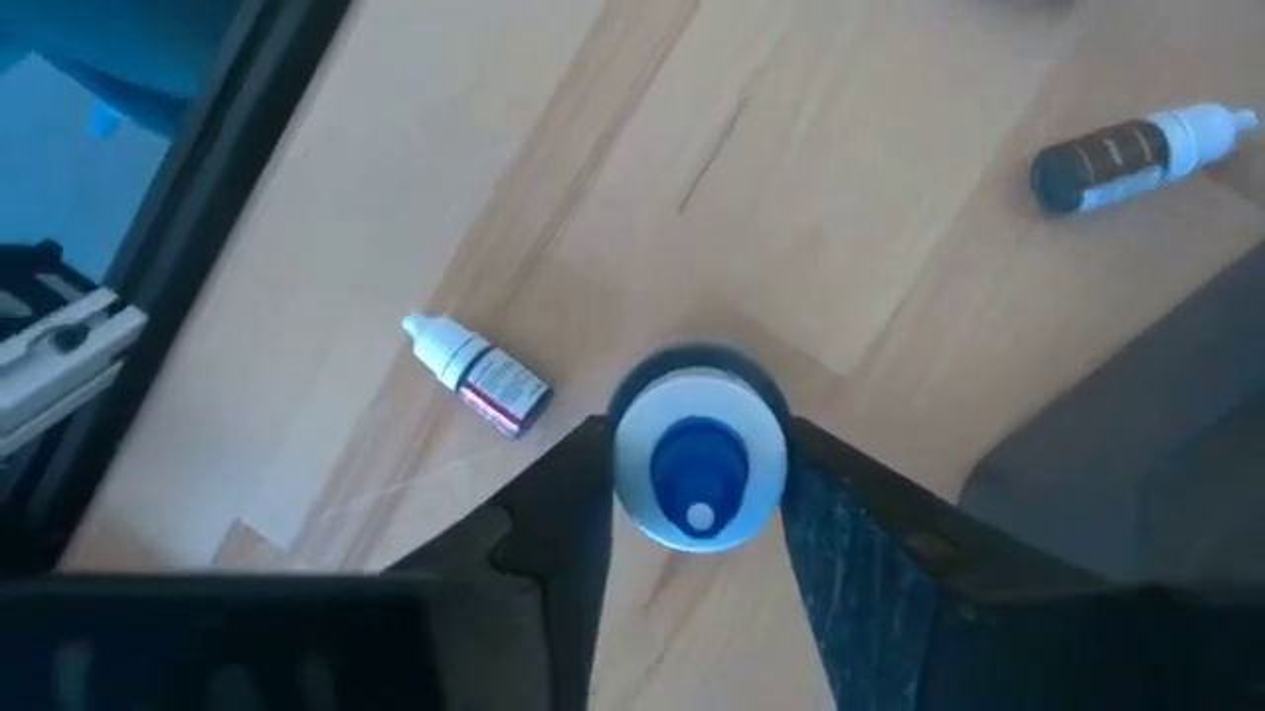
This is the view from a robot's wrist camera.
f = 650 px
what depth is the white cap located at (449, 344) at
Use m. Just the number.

0.183

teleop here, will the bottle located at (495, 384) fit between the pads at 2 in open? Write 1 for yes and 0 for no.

1

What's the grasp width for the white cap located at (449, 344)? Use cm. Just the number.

1.5

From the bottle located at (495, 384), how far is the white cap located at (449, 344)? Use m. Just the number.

0.018

